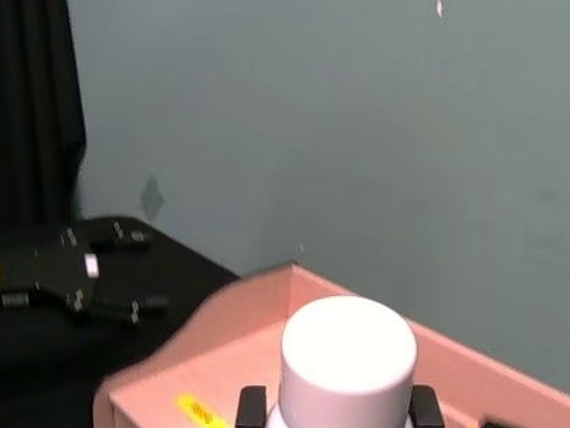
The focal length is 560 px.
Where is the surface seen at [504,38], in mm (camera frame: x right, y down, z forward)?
(184, -147, 463)

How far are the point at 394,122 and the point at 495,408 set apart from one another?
0.984 feet

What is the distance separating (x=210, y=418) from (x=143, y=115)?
632mm

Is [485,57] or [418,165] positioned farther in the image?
[418,165]

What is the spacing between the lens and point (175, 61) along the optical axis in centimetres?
81.2

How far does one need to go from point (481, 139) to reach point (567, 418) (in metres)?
0.256

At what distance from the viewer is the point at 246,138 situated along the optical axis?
2.398 ft

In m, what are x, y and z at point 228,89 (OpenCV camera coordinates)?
(-0.072, -0.162, 0.739)

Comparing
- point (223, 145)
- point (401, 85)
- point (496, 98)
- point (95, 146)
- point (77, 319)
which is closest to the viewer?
point (77, 319)

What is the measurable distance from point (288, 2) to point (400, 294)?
13.68 inches

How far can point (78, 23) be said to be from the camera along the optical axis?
100.2 cm

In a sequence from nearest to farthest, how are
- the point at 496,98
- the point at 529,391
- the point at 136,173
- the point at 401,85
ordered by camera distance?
1. the point at 529,391
2. the point at 496,98
3. the point at 401,85
4. the point at 136,173

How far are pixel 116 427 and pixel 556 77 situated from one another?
0.424 meters

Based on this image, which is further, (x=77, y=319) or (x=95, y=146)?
(x=95, y=146)

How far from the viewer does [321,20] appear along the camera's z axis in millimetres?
604

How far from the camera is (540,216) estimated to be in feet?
1.527

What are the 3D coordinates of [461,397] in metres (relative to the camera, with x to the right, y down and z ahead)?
(0.122, 0.127, 0.376)

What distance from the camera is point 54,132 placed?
1025 mm

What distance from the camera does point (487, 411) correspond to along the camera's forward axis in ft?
1.192

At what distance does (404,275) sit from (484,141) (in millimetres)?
167

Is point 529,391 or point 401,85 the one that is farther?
point 401,85

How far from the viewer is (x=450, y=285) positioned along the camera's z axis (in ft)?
1.784

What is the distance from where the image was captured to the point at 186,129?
82.3cm
